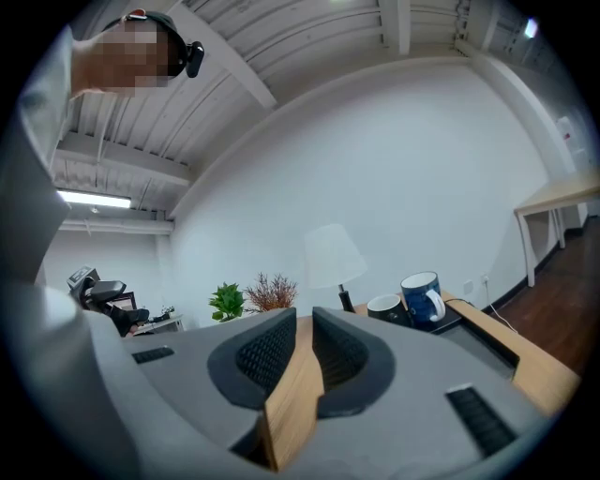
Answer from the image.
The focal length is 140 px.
- How far into the scene is the spot at (186, 239), counting from the camera? Roughly is fine.
- Approx. 2.1 meters.
- Could you estimate how far the spot at (191, 140) is from the camera? Roughly is fine.
- Approx. 1.5 meters.
- What depth does the camera see the spot at (326, 217) at? Roughly is fine.
- Approx. 1.1 meters.
